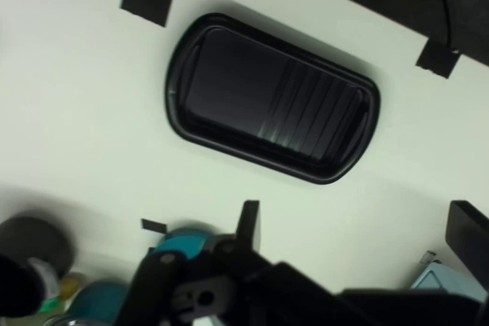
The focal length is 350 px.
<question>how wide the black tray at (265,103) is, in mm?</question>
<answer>The black tray at (265,103): about 150mm.</answer>
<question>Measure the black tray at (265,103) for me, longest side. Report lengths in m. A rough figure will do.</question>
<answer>It measures roughly 0.26m.</answer>
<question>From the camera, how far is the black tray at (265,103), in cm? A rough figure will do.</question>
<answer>Roughly 45cm from the viewpoint.</answer>
